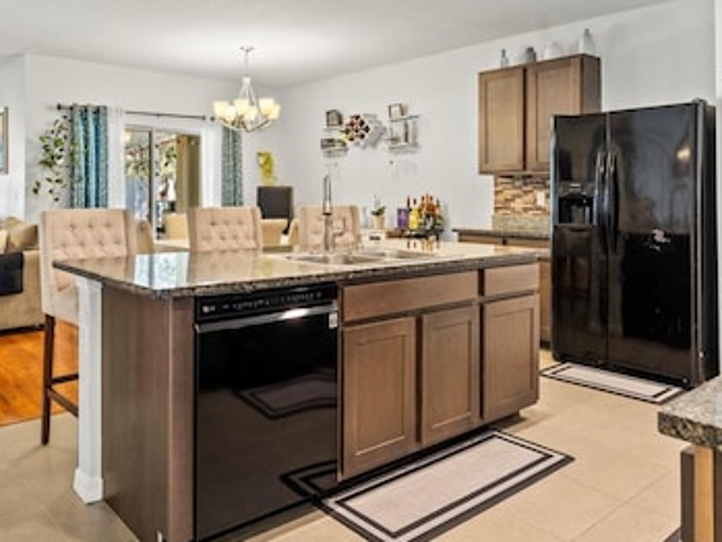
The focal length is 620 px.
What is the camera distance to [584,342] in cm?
460

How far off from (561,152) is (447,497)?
2.86 metres

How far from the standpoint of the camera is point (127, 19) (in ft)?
14.9

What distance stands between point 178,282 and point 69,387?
2072 mm

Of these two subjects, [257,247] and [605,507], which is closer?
[605,507]

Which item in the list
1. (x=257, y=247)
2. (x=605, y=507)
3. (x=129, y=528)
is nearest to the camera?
(x=129, y=528)

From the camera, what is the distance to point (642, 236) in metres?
4.23

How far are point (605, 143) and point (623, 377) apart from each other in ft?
5.05

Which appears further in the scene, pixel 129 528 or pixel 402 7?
pixel 402 7

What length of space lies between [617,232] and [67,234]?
11.3 ft

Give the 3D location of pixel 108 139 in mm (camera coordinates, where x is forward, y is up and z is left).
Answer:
(6165, 1400, 2697)

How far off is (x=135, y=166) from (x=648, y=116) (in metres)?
5.14

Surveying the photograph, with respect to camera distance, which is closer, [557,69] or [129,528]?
[129,528]

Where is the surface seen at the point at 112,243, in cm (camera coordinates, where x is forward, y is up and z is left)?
(296, 14, 125)

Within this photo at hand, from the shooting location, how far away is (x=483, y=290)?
305 centimetres

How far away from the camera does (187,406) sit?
1948 mm

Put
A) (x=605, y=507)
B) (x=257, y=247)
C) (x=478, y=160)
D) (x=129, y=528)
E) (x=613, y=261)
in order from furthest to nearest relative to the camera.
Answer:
(x=478, y=160)
(x=613, y=261)
(x=257, y=247)
(x=605, y=507)
(x=129, y=528)

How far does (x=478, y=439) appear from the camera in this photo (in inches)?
126

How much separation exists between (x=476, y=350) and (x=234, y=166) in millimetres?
5064

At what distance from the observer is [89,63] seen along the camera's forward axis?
5.96 m

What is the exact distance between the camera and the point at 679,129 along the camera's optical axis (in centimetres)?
400

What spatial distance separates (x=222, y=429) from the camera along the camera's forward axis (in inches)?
80.4

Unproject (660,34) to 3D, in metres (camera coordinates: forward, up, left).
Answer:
(4.78, 1.77, -2.18)
